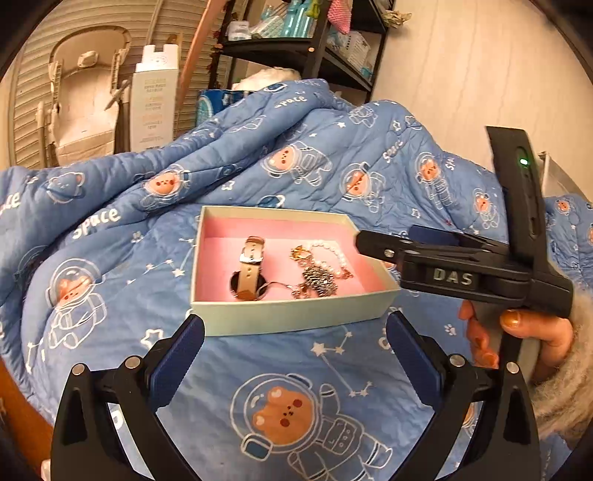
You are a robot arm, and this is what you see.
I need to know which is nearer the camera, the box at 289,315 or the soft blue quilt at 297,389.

soft blue quilt

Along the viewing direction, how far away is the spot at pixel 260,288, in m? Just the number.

0.230

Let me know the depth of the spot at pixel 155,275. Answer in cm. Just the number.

20.8

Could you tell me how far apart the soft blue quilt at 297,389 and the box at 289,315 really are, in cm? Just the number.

6.4

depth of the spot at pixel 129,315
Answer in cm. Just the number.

16.2

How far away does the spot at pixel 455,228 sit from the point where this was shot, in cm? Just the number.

46.4

